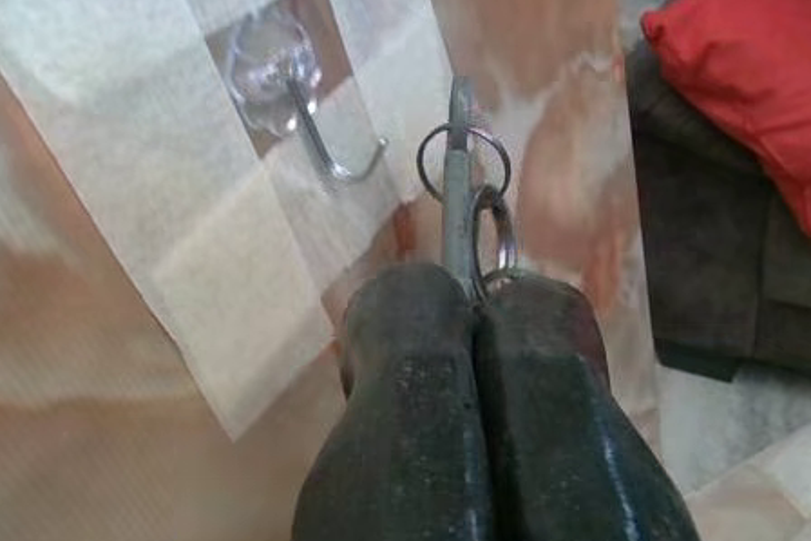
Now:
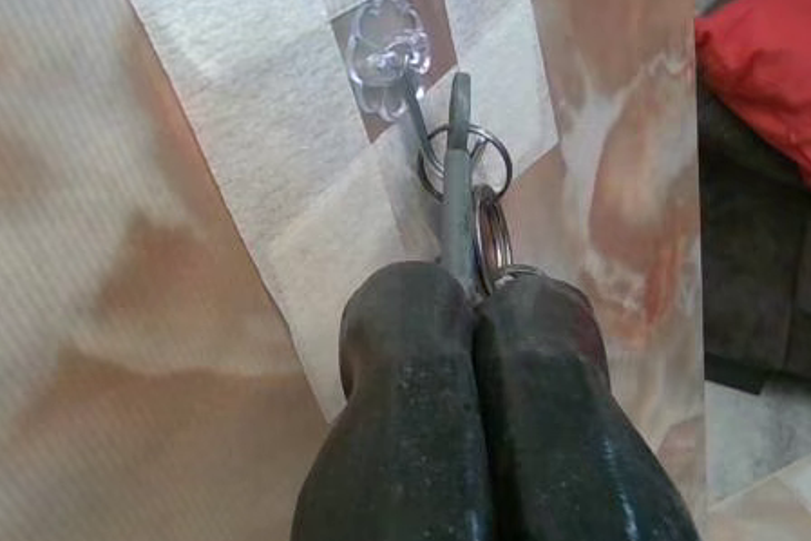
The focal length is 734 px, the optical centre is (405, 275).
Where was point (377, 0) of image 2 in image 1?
[256, 15]
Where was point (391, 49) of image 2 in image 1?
[274, 64]
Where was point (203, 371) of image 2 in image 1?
[85, 399]
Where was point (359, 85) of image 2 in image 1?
[241, 102]
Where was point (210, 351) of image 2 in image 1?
[91, 378]
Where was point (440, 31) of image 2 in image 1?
[331, 43]
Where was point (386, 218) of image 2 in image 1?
[284, 232]
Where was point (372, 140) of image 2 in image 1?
[261, 156]
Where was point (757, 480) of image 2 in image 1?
[732, 467]
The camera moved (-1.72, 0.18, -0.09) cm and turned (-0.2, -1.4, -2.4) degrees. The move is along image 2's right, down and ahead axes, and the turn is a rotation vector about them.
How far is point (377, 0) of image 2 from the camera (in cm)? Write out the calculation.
Match in image 1: (256, 15)
Lens distortion: small
Corrected for the turn = (256, 15) rotated by (0.2, 1.4, 2.4) degrees = (285, 8)
Disparity in x = 285 − 377 = -92 px
Pixels from centre = 285 − 405 = -120 px
Depth = (focal length × move right − pixels from centre × move ahead) / disparity = (734 × (-1.72) − (-120) × (-0.09)) / (-92) = (-1262.48 − 10.8) / (-92) = -1273.28 / (-92) = 13.8 cm
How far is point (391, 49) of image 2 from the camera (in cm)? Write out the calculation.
Match in image 1: (274, 64)
Lens distortion: small
Corrected for the turn = (274, 64) rotated by (0.2, 1.4, 2.4) degrees = (301, 57)
Disparity in x = 301 − 391 = -90 px
Pixels from centre = 301 − 405 = -104 px
Depth = (focal length × move right − pixels from centre × move ahead) / disparity = (734 × (-1.72) − (-104) × (-0.09)) / (-90) = (-1262.48 − 9.36) / (-90) = -1271.84 / (-90) = 14.1 cm
